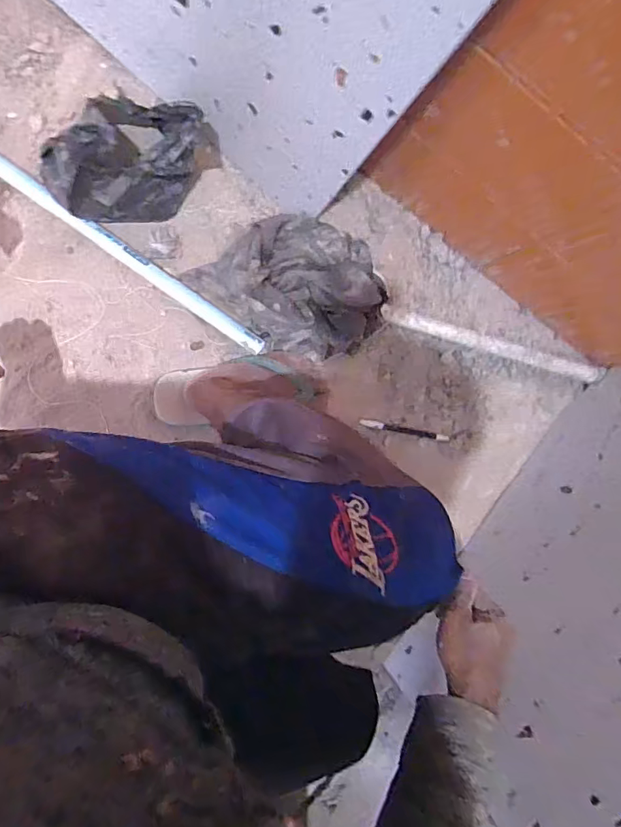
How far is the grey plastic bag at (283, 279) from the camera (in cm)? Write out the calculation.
Endpoints: (239, 233), (358, 348)
Actual size ~ 25.1 cm
Size in the image = sqrt((358 - 239)**2 + (348 - 233)**2) = 165 px
Focal length ~ 500 px
Depth = focal length * actual size / size in the image = 500 * 25.1 / 165 = 76.1 cm
